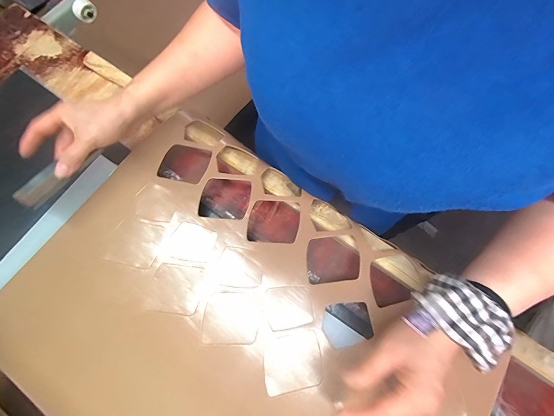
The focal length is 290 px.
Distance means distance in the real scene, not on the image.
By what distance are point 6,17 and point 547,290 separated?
930 millimetres

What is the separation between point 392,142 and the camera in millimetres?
215

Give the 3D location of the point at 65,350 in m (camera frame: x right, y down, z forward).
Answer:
(-0.268, 0.180, 0.372)

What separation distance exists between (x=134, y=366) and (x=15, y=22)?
66.9cm

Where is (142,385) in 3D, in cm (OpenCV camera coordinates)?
(-16.8, 21.9, 37.1)

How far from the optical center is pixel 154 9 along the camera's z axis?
128.2 centimetres

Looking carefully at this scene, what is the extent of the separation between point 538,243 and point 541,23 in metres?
0.233

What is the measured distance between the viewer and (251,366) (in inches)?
14.02

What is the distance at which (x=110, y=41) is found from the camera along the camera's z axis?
1.174 meters

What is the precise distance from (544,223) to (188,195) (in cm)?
40.5

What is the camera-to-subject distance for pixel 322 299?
1.240 feet

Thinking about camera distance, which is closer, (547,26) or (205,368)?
(547,26)

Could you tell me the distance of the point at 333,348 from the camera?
36.4cm

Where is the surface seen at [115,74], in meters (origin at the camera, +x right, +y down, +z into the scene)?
(-0.289, -0.239, 0.503)

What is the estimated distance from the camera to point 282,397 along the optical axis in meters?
0.351

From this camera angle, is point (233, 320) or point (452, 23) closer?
point (452, 23)

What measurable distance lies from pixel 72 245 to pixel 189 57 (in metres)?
0.293

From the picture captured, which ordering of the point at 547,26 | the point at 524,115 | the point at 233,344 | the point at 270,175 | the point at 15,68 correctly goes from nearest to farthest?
the point at 547,26 < the point at 524,115 < the point at 233,344 < the point at 270,175 < the point at 15,68

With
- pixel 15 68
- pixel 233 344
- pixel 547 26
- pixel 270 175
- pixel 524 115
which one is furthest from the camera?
pixel 15 68

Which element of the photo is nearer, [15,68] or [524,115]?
[524,115]

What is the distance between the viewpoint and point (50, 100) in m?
0.496

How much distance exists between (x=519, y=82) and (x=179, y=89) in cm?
34.9

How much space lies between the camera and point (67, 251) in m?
0.385
